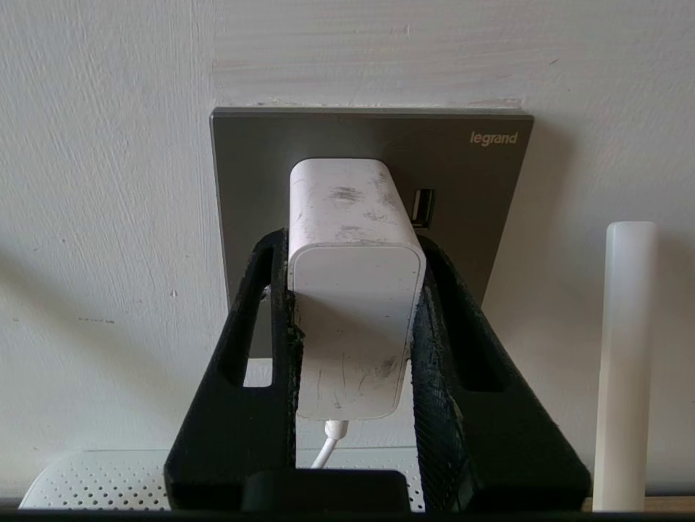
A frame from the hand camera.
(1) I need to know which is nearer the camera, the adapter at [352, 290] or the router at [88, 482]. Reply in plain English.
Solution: Weighing the adapter at [352, 290] against the router at [88, 482] for camera distance, the nearer is the adapter.
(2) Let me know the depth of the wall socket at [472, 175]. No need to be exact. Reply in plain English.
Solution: In camera coordinates, the wall socket at [472, 175] has a depth of 14 centimeters.
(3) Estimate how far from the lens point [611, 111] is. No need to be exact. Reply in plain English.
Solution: Looking through the camera, point [611, 111] is about 15 centimeters away.
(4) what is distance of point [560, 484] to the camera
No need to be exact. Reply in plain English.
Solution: Measured from the camera, point [560, 484] is 7 centimeters away.
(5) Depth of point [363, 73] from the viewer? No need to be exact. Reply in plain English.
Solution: In this image, the depth of point [363, 73] is roughly 13 centimeters.
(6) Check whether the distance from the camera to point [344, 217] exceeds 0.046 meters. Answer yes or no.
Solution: Yes.
